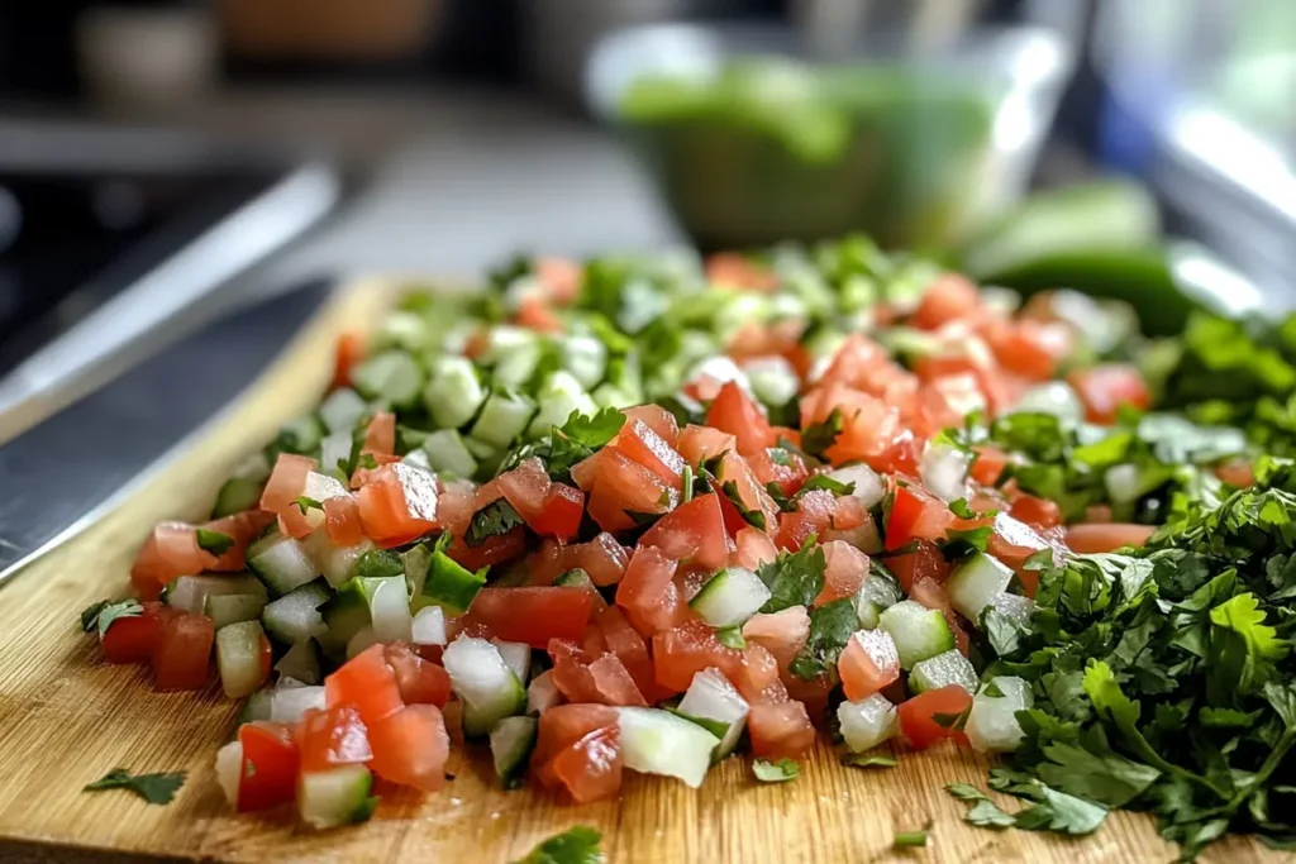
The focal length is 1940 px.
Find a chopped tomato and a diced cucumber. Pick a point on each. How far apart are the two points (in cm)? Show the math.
Chopped tomato: at (533, 612), depth ≈ 37.3 cm
Diced cucumber: at (665, 745), depth ≈ 35.3 cm
Gap across the image ≈ 3.4 cm
Depth gap = 37.3 − 35.3 = 2.0 cm
Total distance = √(gap across the image² + depth gap²) = √(3.4² + 2.0²) = 3.9 cm
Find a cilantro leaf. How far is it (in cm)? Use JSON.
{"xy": [142, 784], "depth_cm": 34.8}
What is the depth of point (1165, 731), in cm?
35.6
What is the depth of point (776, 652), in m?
0.376
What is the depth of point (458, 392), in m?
0.445
